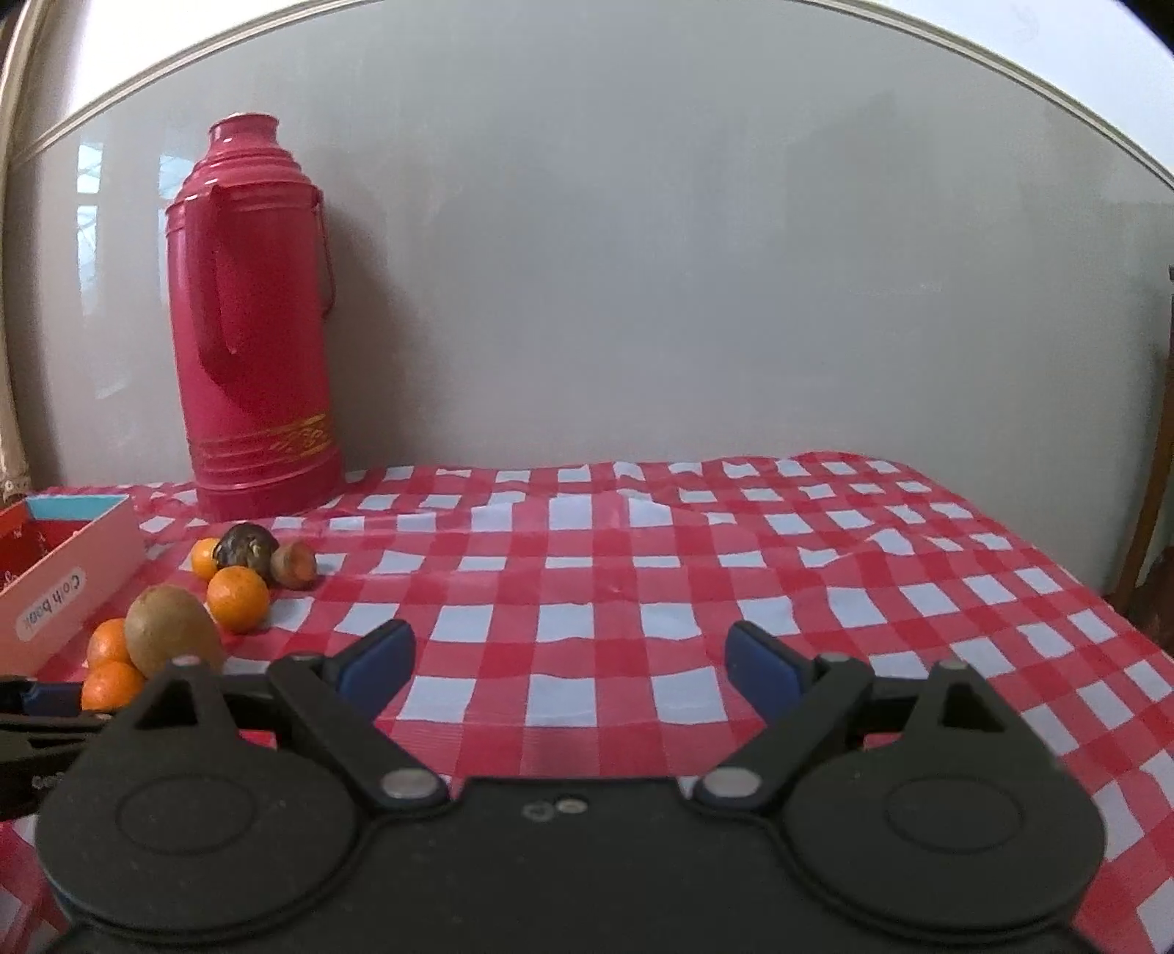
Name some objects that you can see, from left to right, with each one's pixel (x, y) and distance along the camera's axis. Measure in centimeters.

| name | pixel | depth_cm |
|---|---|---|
| brown round fruit | [166, 622] | 19.5 |
| orange fruit | [203, 564] | 30.5 |
| orange fruit | [238, 597] | 26.0 |
| red thermos flask | [251, 289] | 35.2 |
| dark green round vegetable | [252, 546] | 30.8 |
| small brown fruit | [293, 566] | 30.9 |

